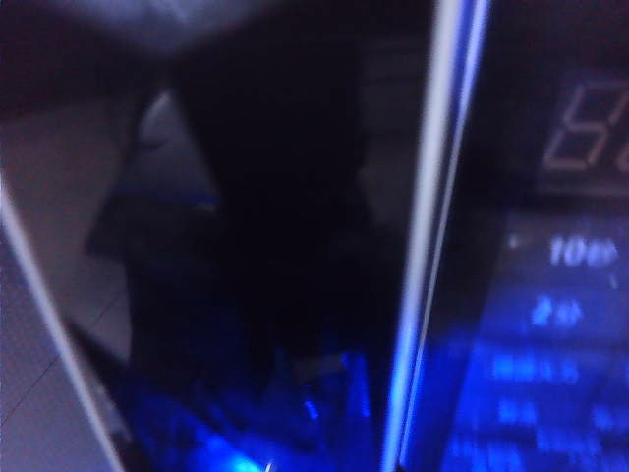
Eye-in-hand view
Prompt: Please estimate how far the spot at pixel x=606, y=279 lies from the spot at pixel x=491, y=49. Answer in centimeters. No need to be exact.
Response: 5

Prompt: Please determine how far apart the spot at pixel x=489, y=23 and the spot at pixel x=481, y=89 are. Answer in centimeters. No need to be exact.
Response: 1

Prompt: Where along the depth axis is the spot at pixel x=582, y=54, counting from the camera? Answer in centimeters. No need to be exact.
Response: 7

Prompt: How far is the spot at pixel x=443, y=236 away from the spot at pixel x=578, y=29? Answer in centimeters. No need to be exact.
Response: 4

